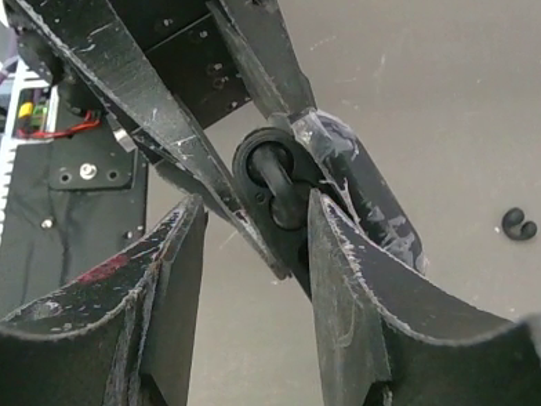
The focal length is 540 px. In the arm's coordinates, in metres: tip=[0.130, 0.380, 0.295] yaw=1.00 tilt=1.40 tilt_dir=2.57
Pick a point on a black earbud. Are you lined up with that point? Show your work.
Black earbud: pixel (516, 232)
Where the gripper would land if lowered straight down: (255, 229)
Gap right in the picture ≈ 0.213 m
Gap up in the picture ≈ 0.093 m
Picture right, in the arm's axes = (cos(yaw), sin(yaw)) = (cos(1.00), sin(1.00)) = (0.540, 0.841)
Picture up, in the arm's axes = (-sin(yaw), cos(yaw)) = (-0.841, 0.540)
Move = gap right · picture right + gap up · picture up = 0.213 · (0.540, 0.841) + 0.093 · (-0.841, 0.540) = (0.037, 0.229) m
New position = tip + move = (0.130, 0.380) + (0.037, 0.229) = (0.167, 0.609) m
Distance to move = √(0.037² + 0.229²) = 0.232 m
Lined up (within 0.02 m)? 0.232 ≥ 0.02, so no
